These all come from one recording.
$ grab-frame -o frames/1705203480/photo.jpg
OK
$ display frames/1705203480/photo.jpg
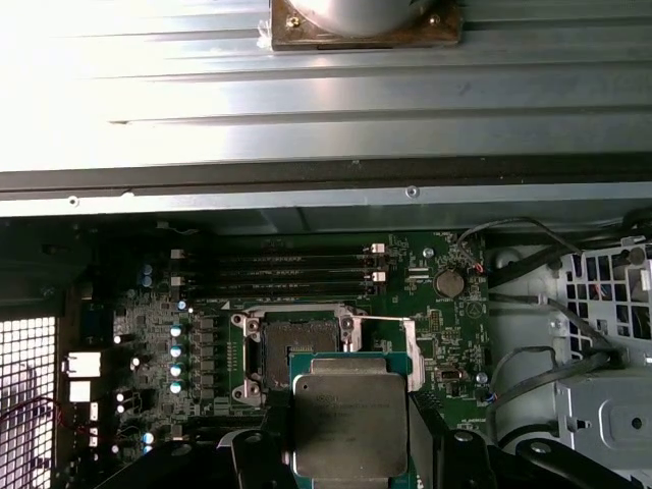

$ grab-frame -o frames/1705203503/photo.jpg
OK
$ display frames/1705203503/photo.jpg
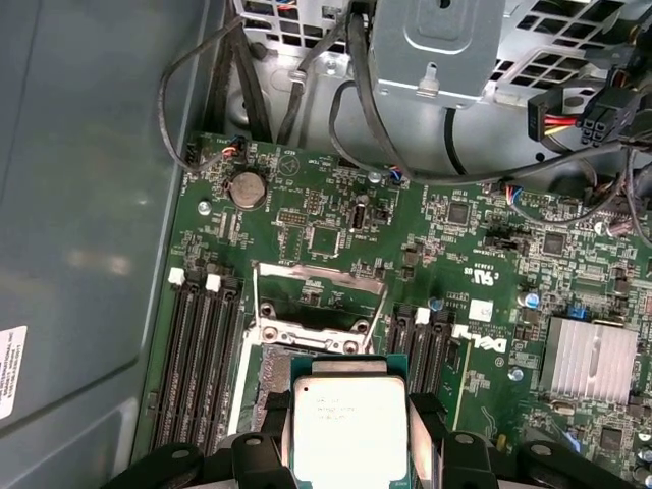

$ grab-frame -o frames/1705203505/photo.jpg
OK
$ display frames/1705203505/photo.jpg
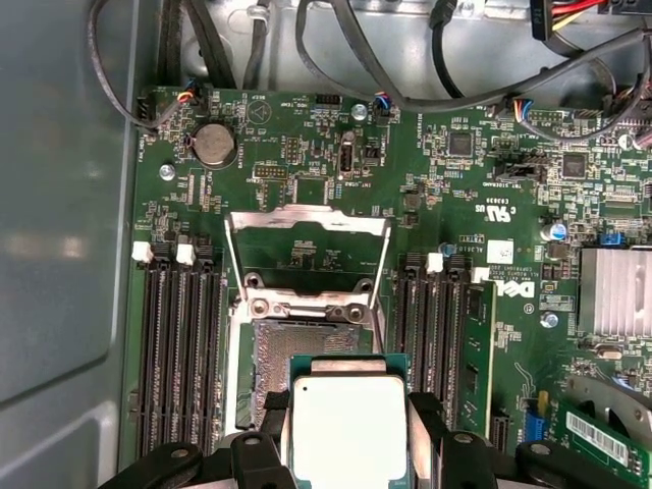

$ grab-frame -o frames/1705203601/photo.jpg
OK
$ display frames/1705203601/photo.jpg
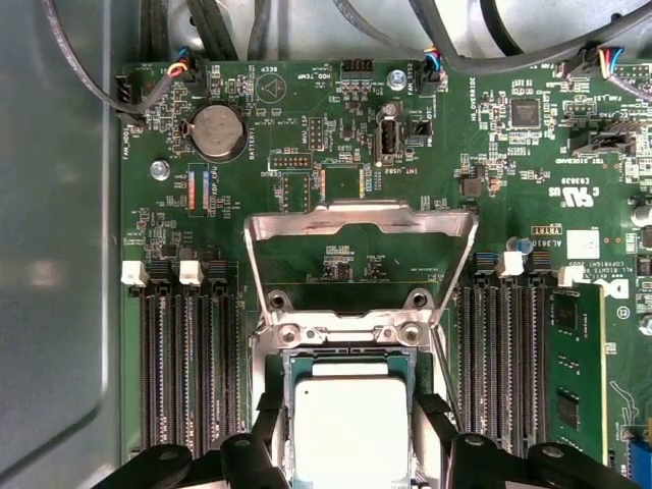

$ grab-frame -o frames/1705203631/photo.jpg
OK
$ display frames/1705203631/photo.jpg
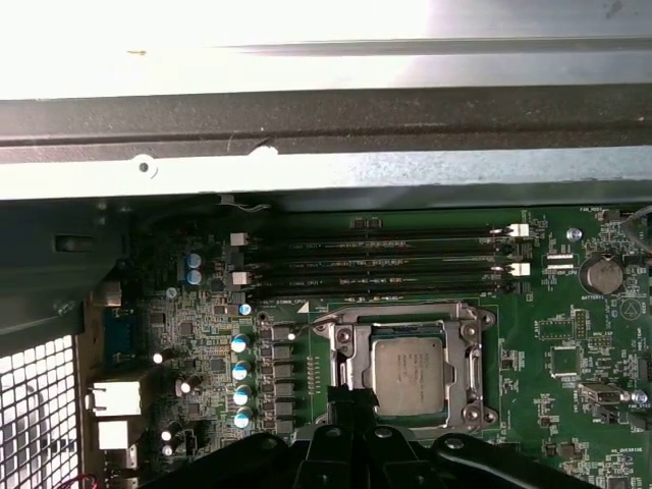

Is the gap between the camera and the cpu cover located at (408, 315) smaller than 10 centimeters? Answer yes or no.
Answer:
No
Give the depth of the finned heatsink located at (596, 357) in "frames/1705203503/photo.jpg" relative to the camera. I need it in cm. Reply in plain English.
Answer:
Around 22.3 centimeters.
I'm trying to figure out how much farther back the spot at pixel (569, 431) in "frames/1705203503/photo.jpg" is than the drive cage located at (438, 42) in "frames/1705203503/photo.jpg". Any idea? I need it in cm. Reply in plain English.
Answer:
Close to 7.7 centimeters.
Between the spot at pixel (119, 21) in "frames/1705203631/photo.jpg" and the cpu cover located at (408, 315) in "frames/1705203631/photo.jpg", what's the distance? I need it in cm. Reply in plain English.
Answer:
About 24.8 centimeters, straight-line.
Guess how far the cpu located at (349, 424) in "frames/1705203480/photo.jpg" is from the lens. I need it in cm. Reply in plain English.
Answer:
I'd say 15.1 centimeters.
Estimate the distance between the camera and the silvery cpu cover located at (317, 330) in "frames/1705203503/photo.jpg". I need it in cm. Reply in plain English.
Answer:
About 22.6 centimeters from the camera.
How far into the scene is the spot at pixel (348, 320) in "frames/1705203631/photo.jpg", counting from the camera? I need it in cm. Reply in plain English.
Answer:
Maybe 22.5 centimeters.
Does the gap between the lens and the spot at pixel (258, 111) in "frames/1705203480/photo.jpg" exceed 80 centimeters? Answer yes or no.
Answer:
No
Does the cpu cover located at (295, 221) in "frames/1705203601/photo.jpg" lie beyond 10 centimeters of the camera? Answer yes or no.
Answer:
Yes
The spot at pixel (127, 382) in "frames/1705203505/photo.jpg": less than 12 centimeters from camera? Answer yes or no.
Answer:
No
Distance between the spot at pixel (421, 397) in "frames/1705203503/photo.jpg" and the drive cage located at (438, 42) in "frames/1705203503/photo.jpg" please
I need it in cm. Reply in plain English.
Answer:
They're about 13.3 centimeters apart.
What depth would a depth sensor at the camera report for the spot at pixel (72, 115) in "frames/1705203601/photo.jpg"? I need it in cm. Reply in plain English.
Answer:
13.5 centimeters from the camera.
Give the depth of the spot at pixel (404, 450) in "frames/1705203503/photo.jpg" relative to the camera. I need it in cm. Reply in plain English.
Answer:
I'd estimate 14.2 centimeters.
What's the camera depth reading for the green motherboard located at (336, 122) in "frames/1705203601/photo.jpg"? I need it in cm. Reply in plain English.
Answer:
Roughly 16.1 centimeters.
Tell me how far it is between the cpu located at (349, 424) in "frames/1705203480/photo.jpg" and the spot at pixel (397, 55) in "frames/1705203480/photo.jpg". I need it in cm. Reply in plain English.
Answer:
About 30.2 centimeters.
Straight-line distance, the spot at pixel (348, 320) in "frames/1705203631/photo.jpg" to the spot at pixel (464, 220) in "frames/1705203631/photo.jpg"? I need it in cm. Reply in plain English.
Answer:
Just about 8.6 centimeters.
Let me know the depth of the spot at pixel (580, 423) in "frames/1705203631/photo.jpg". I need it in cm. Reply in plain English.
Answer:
Estimated at 22.9 centimeters.
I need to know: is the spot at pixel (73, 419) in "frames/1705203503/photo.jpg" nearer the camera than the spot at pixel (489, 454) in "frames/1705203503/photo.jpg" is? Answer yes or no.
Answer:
No
